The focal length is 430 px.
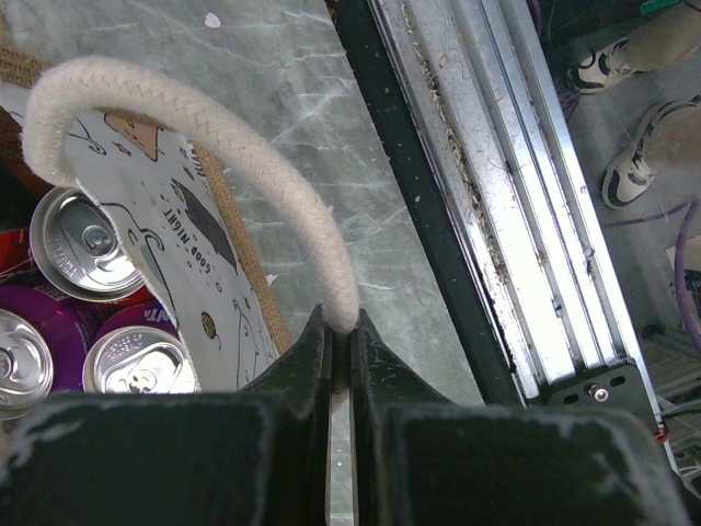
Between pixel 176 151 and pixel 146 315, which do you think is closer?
pixel 146 315

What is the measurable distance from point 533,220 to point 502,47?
11.7 centimetres

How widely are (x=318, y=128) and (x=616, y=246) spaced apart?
1061 mm

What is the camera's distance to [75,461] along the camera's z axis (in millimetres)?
33

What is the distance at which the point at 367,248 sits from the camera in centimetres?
29.9

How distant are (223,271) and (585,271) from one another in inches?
9.62

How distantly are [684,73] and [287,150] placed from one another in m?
1.190

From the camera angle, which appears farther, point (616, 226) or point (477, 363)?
point (616, 226)

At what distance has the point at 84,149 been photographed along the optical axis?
139 mm

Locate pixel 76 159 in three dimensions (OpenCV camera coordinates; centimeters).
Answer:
(-8.5, -3.3, 13.1)

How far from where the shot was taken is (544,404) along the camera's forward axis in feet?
1.022

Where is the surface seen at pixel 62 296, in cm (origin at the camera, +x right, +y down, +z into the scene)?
(-13.5, 1.4, 20.0)

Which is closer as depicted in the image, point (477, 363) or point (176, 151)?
point (176, 151)

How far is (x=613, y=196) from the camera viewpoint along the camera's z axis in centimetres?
103.8

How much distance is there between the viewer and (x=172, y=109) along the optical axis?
88mm

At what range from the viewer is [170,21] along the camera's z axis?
0.279 metres

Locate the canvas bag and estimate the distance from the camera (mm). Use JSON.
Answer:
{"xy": [186, 230], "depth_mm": 191}

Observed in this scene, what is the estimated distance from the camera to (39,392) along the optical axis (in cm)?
19.4
